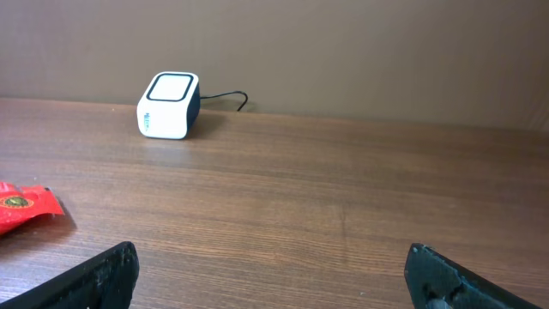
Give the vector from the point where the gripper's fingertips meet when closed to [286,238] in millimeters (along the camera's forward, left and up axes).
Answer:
(217, -16, -60)

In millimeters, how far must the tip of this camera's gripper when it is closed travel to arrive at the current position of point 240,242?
220

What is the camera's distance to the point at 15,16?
1.883 feet

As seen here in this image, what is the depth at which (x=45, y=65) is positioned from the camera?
0.621 meters

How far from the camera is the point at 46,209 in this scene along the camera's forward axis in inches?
12.06

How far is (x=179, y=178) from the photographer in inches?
15.71

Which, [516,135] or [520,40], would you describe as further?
[516,135]

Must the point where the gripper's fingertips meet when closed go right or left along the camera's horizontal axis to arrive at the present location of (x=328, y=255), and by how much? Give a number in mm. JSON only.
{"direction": "right", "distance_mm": 60}

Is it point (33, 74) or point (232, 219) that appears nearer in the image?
point (232, 219)

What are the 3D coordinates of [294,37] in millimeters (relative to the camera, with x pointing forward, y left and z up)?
(541, -44, 227)

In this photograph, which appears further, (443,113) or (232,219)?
(443,113)

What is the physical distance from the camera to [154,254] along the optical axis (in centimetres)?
28.6

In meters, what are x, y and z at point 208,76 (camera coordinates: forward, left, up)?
(0.598, 0.136, 0.166)

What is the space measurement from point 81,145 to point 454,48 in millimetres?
696

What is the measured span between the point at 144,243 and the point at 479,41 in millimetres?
641

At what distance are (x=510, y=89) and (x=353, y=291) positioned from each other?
555 millimetres

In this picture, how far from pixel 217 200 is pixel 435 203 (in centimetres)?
29.0

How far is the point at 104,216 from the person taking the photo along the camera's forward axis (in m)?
0.329

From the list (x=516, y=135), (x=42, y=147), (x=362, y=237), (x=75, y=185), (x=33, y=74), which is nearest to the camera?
(x=362, y=237)

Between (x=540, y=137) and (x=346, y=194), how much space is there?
0.479 meters

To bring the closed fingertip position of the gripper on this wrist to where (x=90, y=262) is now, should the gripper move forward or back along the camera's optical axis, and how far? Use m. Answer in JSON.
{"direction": "back", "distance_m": 0.020}

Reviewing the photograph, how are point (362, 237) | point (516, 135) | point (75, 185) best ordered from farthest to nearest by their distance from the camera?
1. point (516, 135)
2. point (75, 185)
3. point (362, 237)

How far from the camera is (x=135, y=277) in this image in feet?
0.308

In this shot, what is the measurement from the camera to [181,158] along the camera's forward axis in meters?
0.444

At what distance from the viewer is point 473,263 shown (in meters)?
0.291

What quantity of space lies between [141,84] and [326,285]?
57.2 cm

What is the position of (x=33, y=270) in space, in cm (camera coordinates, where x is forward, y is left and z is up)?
(26.5, 23.0, -11.2)
